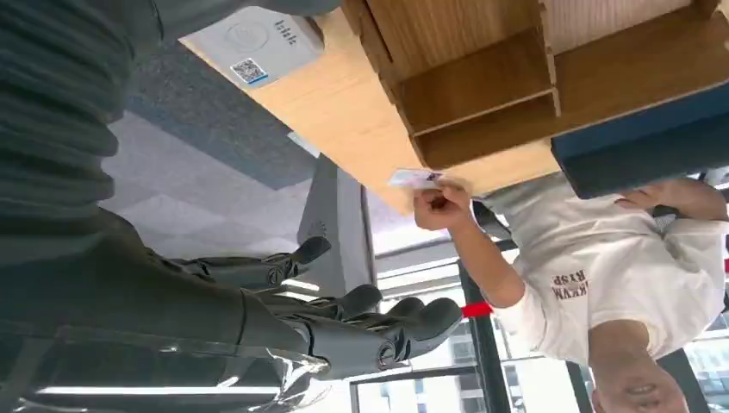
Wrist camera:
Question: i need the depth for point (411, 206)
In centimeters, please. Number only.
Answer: 70

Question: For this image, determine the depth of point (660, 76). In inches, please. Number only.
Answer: 9

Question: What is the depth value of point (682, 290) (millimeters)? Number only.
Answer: 723

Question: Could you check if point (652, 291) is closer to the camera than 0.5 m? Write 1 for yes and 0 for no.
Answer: 0

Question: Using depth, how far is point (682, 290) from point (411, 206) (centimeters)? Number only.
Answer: 56

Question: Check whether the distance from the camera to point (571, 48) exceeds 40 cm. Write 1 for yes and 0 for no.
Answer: 0

